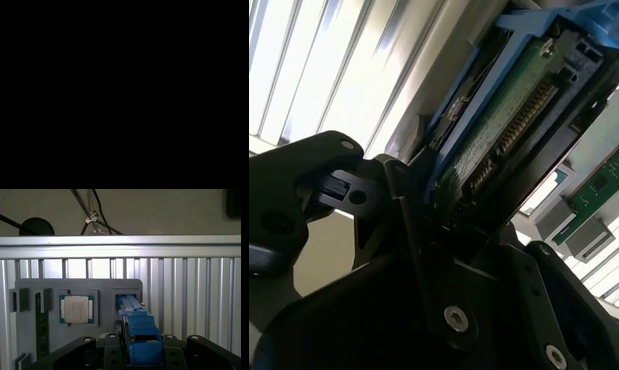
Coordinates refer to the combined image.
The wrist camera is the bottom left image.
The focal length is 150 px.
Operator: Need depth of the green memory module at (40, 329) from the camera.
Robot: 22.8 centimetres.
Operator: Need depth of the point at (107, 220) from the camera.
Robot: 107.5 centimetres.
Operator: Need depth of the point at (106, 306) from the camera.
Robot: 24.0 centimetres.
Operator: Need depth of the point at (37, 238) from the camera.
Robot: 24.8 centimetres.
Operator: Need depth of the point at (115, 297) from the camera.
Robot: 22.9 centimetres.
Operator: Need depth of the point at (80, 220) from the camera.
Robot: 108.6 centimetres.
